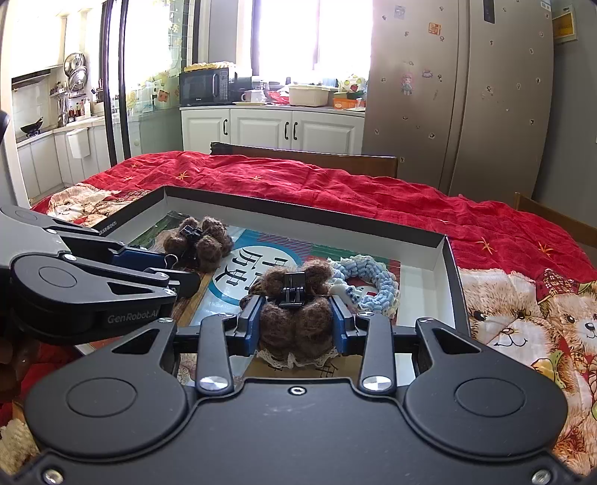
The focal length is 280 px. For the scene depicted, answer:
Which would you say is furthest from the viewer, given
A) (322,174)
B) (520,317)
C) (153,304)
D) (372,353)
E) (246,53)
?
(246,53)

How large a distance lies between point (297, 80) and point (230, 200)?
1.896 m

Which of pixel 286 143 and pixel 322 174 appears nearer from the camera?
pixel 322 174

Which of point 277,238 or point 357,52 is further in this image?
point 357,52

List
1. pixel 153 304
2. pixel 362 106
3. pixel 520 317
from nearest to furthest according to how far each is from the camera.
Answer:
pixel 153 304
pixel 520 317
pixel 362 106

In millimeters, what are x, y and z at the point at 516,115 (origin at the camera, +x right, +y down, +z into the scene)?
(992, -539, 874)

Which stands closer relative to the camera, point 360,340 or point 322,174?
point 360,340

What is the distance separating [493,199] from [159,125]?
227.6 centimetres

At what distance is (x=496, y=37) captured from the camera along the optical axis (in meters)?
0.736

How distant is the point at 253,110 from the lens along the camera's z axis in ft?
5.465

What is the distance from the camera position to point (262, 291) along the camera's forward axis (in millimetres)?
151

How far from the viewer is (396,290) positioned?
0.197 m

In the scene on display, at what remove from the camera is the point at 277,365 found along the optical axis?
0.151 m

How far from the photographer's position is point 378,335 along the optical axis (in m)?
0.080

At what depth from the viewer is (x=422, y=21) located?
0.838 metres

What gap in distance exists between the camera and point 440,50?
2.882 ft

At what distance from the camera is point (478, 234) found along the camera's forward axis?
11.94 inches

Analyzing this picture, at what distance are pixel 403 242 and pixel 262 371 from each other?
0.555 ft

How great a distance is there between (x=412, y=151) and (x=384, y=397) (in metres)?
1.277

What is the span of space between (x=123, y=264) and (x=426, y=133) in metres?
1.246

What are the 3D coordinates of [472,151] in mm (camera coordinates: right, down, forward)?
(795, -377, 1035)

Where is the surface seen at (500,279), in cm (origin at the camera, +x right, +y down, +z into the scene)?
(20.3, 4.4, 22.0)

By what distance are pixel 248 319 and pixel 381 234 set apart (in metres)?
0.181
